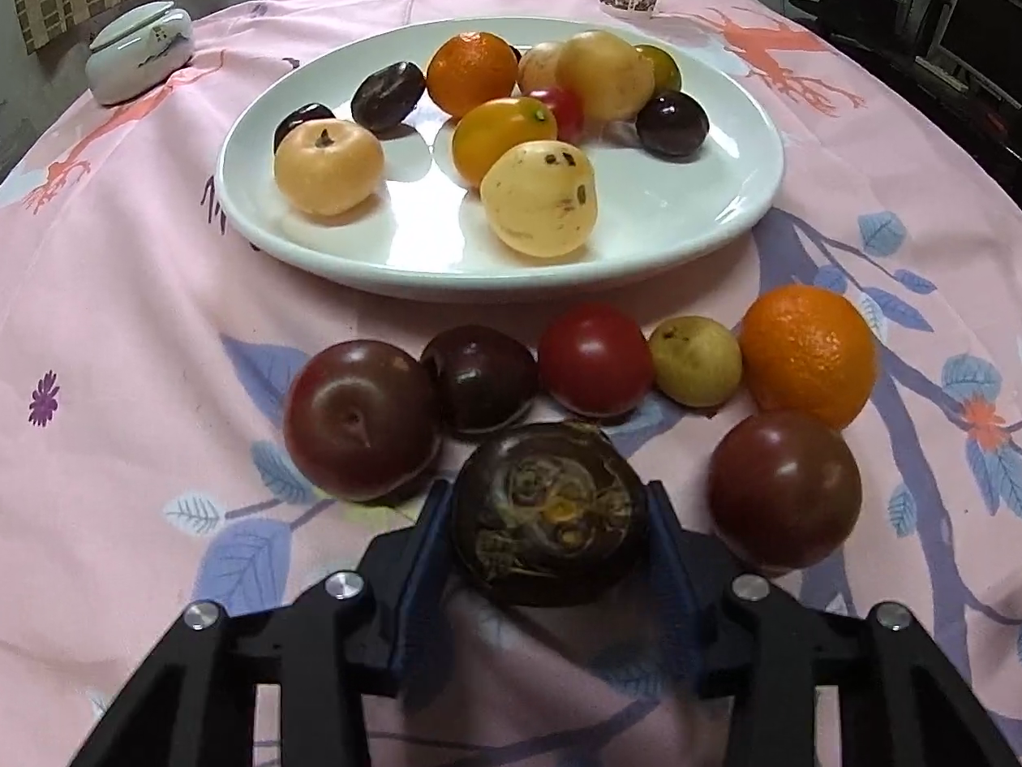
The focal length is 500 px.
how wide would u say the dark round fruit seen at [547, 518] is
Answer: About 4.2 cm
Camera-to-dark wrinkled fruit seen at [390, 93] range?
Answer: About 20.1 cm
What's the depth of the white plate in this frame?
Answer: About 17.6 cm
